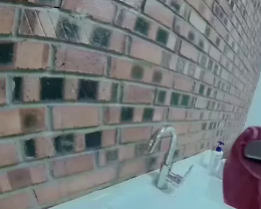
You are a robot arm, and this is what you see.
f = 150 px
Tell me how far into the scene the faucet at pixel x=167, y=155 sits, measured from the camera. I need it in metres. I'd say 0.490 m.
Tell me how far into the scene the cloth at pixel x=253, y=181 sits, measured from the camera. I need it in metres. I'd say 0.128 m.
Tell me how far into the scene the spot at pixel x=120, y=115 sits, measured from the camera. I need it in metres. I'd say 0.424 m.
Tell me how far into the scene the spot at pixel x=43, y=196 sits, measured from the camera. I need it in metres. I'd say 0.323 m.
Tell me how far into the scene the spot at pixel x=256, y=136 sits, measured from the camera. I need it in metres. I'd say 0.163 m.
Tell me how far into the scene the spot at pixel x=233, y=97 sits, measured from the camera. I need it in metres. I'd say 0.897 m.
